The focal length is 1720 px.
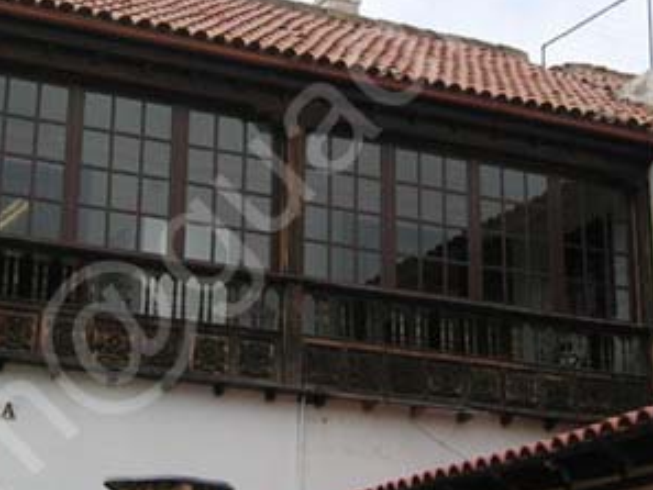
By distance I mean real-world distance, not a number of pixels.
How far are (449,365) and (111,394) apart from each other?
3165 millimetres

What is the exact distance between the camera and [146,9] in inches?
641

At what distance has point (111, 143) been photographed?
49.0 feet

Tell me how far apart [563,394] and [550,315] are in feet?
2.44

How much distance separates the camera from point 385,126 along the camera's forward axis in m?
16.1

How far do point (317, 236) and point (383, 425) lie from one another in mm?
1791

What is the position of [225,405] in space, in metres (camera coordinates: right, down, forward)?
(-0.87, 1.37, 14.86)

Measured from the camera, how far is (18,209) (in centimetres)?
1442

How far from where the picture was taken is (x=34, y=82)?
14795 millimetres

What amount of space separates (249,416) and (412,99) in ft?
10.9

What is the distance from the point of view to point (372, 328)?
15522 mm

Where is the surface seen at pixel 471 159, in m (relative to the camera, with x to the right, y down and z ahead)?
(1.39, -0.82, 16.50)

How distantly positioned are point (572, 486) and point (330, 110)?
5307 mm

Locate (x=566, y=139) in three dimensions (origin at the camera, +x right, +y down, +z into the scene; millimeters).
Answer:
(2339, -1029, 16747)

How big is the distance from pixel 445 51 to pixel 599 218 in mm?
4026

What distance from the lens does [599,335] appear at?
1647 cm

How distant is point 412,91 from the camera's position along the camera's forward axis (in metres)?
15.8

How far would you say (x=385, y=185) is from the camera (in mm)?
16021
